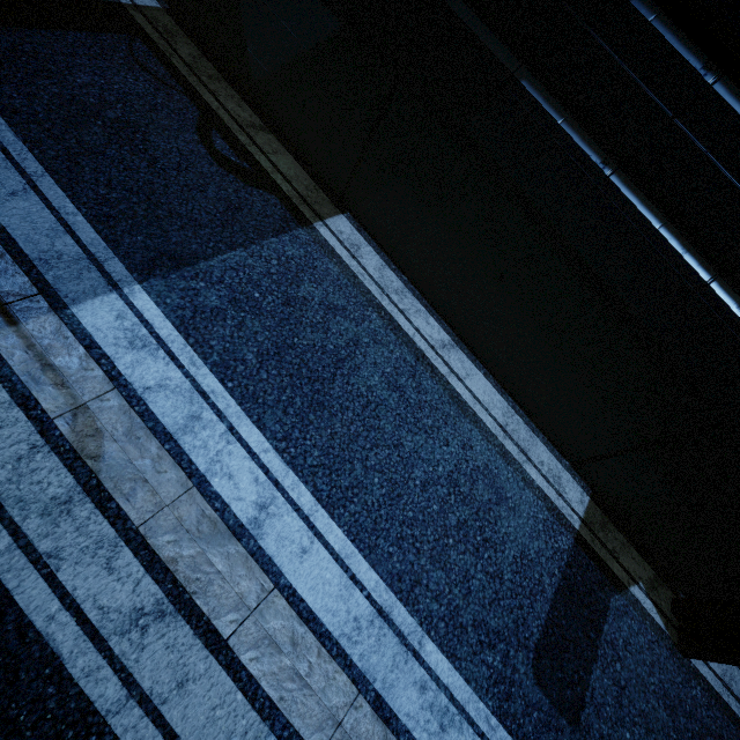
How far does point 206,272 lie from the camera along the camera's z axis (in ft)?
15.5

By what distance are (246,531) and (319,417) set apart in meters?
1.46

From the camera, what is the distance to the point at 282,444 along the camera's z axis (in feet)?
13.8

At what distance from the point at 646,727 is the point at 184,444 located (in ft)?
21.9

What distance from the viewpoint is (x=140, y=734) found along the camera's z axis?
9.07 feet

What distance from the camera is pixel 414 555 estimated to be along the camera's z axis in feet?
14.2

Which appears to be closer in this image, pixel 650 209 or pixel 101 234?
pixel 650 209

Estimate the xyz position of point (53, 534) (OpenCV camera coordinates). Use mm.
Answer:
(-2591, 1350, 3031)

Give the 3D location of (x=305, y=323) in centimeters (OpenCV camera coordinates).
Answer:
(-88, -64, 507)

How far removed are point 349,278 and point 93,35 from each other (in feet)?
17.6

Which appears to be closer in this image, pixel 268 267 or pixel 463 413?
pixel 268 267

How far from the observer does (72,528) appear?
3.10m

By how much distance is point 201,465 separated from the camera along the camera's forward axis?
377cm

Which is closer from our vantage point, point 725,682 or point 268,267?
point 268,267

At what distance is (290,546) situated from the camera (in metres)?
3.78

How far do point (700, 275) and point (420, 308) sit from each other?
3.54 meters

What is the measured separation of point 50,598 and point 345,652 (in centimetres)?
255

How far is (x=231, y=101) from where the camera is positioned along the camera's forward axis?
21.1 feet

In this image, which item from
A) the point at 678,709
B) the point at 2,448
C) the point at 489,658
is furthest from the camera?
the point at 678,709

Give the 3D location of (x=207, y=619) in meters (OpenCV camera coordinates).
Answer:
(-1.42, 2.18, 3.24)

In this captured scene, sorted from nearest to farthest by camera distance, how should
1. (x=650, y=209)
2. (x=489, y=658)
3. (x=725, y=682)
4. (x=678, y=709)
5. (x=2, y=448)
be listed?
(x=2, y=448), (x=650, y=209), (x=489, y=658), (x=678, y=709), (x=725, y=682)

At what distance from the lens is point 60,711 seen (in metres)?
2.64

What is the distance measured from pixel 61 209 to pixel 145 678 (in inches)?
189
